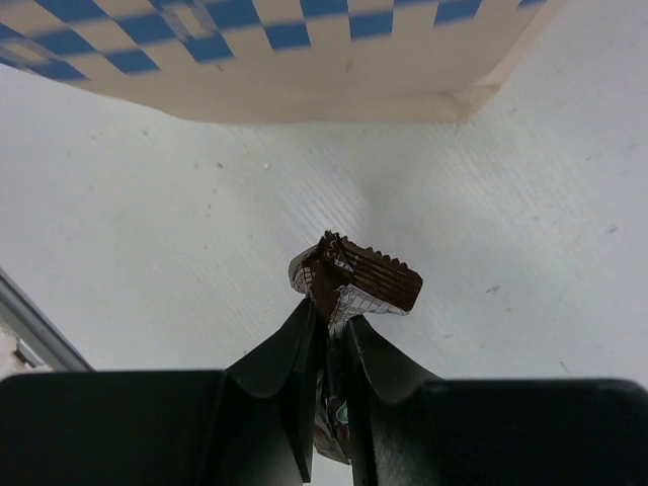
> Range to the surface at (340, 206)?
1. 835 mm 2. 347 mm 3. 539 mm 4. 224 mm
4
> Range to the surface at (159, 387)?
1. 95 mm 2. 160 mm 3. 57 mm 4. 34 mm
4
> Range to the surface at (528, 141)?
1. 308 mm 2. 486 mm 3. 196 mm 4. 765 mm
3
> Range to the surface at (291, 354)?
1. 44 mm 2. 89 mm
2
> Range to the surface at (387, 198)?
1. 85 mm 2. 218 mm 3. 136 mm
2
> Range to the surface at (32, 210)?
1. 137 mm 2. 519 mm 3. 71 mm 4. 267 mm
4
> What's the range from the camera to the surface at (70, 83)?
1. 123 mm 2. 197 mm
1
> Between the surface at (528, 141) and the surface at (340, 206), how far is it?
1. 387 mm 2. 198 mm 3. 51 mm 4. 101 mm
4
